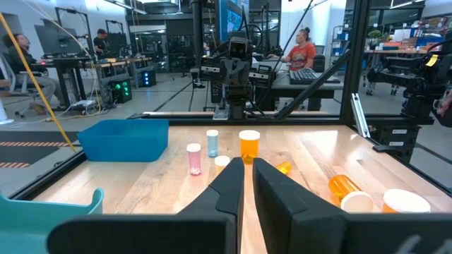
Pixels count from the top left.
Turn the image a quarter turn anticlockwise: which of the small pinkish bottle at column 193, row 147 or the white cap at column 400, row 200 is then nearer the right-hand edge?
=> The white cap.
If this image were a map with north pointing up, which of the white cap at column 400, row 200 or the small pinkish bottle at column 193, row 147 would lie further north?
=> The small pinkish bottle.
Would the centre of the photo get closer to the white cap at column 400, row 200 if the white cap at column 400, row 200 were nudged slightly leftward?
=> Yes.
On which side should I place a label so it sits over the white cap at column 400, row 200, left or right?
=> Right.
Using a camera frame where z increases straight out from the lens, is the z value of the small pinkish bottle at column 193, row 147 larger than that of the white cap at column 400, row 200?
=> Yes.
